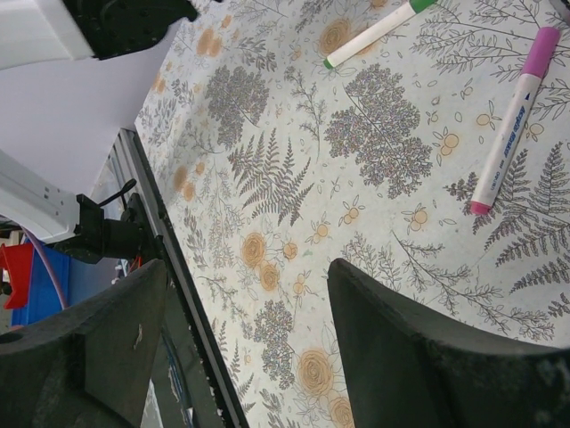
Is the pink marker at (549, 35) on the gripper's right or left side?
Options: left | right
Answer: right
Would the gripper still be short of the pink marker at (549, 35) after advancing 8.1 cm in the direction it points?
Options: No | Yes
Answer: Yes
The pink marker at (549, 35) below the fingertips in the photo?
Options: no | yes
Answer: no
